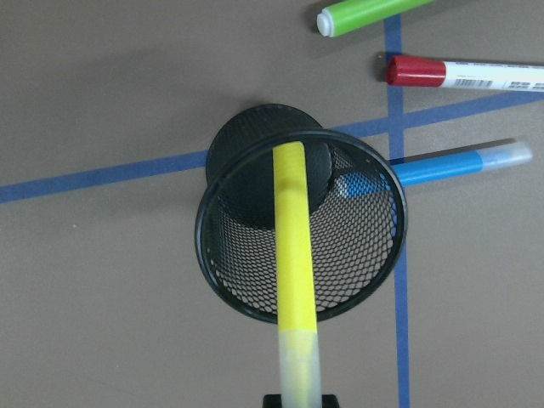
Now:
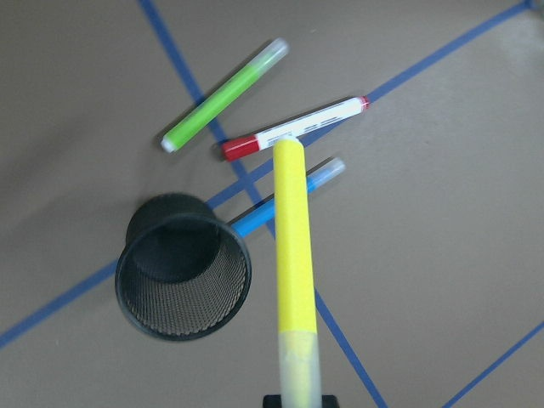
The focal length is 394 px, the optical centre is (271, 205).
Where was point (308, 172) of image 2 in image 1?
[475, 145]
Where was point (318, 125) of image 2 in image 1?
[530, 85]
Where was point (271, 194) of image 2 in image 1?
[418, 154]
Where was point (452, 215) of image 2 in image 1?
out of view
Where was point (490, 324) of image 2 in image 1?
out of view
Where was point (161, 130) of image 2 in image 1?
[322, 1]
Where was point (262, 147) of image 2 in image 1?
[445, 83]
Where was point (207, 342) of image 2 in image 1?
hidden
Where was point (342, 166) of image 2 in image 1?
[527, 156]
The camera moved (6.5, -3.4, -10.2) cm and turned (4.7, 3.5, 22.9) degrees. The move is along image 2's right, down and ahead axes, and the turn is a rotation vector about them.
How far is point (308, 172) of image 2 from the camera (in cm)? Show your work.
Match in image 1: (475, 145)
Lens distortion: small
With the camera's turn undone = (475, 145) rotated by (-4.7, -3.5, -22.9) degrees = (412, 111)
Parallax in x = 412 - 308 = 104 px
Pixels from centre = 412 - 271 = 141 px
Depth = (focal length · move right - pixels from centre · move ahead) / parallax = (394 · 6.5 - 141 · (-10.2)) / 104 = (2561 - (-1438.2)) / 104 = 3999.2 / 104 = 38.5 cm
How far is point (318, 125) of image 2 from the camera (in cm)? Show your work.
Match in image 1: (530, 85)
Lens distortion: small
With the camera's turn undone = (530, 85) rotated by (-4.7, -3.5, -22.9) degrees = (435, 42)
Parallax in x = 435 - 318 = 117 px
Pixels from centre = 435 - 271 = 164 px
Depth = (focal length · move right - pixels from centre · move ahead) / parallax = (394 · 6.5 - 164 · (-10.2)) / 117 = (2561 - (-1672.8)) / 117 = 4233.8 / 117 = 36.2 cm
